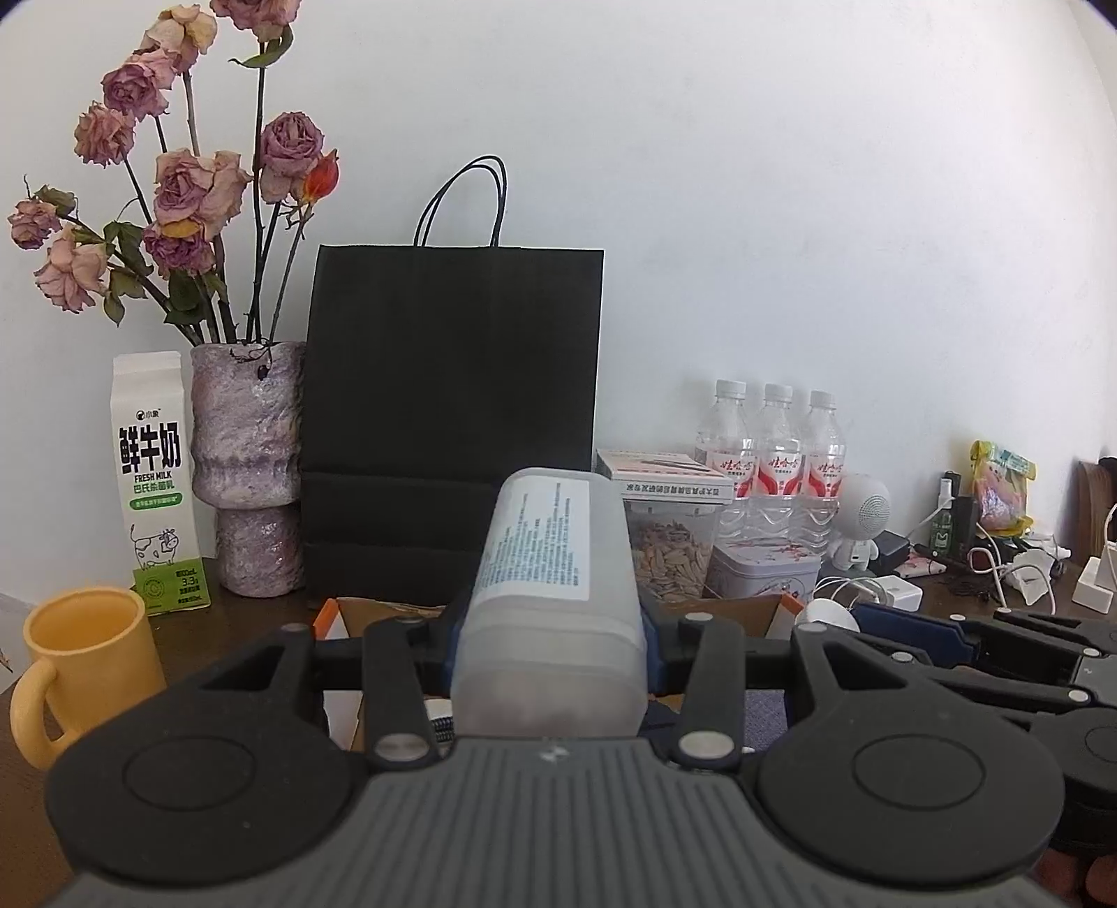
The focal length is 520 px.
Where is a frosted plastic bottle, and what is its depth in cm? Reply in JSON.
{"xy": [549, 660], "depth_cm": 9.4}
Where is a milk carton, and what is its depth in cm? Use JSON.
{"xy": [149, 399], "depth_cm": 34.2}
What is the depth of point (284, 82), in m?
0.43
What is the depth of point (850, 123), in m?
0.52
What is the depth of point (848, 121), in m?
0.52
